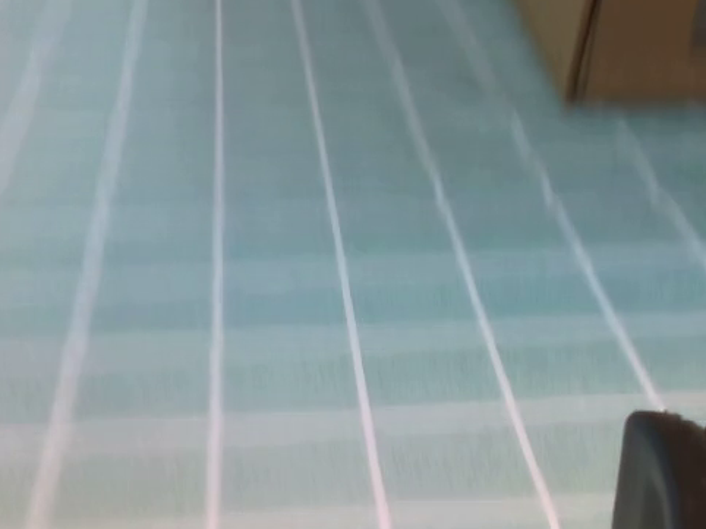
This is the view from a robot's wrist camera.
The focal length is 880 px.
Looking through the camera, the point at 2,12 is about 50.3 centimeters away.
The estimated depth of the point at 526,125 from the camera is 43.1 centimeters.
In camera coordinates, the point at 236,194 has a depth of 37.6 centimeters.
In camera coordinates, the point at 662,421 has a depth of 10.8 centimeters.
